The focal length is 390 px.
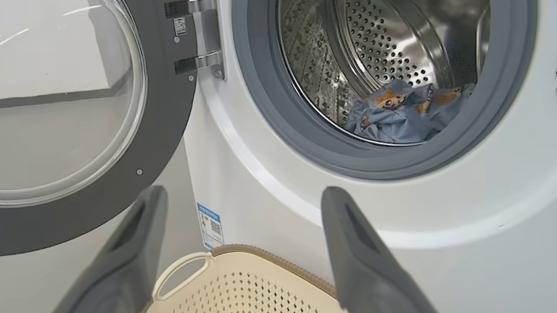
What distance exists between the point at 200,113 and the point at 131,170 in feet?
0.453

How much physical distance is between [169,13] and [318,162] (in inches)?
9.92

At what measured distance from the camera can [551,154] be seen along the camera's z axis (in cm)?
32.8

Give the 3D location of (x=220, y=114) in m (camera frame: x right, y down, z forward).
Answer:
(-0.081, -0.060, 0.550)

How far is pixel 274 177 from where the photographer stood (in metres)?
0.547

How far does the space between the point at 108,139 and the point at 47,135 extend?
69 millimetres

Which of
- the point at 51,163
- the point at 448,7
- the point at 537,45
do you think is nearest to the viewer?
the point at 537,45

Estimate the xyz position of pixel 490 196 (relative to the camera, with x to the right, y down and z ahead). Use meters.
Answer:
(0.189, 0.035, 0.376)

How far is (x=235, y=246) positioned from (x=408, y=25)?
1.460ft

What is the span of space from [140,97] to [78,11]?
4.63 inches

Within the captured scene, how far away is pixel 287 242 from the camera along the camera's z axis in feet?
1.873

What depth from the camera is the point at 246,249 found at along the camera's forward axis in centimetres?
58.4

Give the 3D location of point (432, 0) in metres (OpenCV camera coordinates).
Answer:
(0.236, -0.241, 0.616)

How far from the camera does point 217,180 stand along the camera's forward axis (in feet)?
2.023

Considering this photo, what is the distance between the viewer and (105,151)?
0.446m

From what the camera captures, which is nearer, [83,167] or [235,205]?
[83,167]

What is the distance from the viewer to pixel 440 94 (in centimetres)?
55.4

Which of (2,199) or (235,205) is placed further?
(235,205)

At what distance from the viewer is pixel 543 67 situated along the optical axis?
1.004 ft

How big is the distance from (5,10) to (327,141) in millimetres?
376

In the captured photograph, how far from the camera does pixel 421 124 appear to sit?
51.3cm

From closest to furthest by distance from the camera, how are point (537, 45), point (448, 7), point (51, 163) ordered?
1. point (537, 45)
2. point (51, 163)
3. point (448, 7)

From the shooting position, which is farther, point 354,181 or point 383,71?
point 383,71
